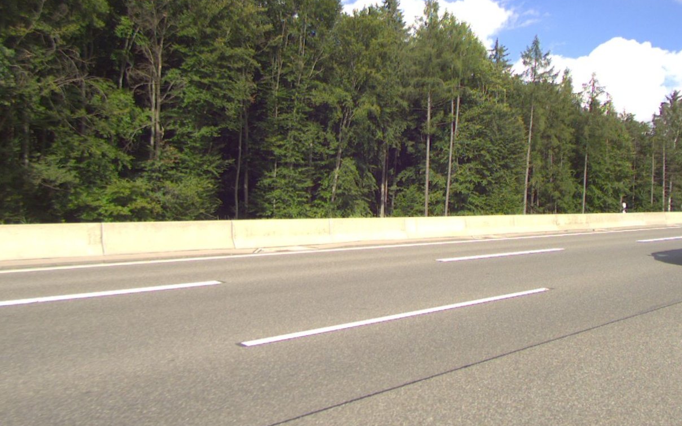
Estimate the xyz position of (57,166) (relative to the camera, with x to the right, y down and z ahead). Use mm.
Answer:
(-19285, -3086, 37909)

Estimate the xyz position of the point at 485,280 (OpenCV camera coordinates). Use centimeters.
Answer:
(262, 118, 1022)

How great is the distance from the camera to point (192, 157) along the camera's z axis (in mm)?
41654

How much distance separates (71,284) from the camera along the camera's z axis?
9409 mm

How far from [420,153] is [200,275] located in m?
62.8

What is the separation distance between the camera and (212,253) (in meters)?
14.3

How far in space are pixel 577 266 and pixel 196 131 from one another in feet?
112

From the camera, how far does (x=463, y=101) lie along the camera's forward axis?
74326 millimetres

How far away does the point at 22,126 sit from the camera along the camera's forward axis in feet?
123

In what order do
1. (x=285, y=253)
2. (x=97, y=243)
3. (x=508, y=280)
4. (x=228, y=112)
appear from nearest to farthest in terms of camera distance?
1. (x=508, y=280)
2. (x=97, y=243)
3. (x=285, y=253)
4. (x=228, y=112)

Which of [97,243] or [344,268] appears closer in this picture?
[344,268]

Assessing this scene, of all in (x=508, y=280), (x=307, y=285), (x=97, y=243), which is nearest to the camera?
(x=307, y=285)

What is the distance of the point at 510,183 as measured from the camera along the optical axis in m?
67.3

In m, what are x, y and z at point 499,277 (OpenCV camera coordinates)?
(2.99, 1.16, 10.62)

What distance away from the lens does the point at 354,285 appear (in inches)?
372

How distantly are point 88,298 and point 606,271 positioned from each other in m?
9.72

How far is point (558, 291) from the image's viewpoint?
8956 millimetres

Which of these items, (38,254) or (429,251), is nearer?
(38,254)

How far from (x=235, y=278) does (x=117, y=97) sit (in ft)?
99.6

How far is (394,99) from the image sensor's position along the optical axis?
217ft

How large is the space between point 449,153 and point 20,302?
196ft

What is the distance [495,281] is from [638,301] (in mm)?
2460

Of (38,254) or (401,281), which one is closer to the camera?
(401,281)
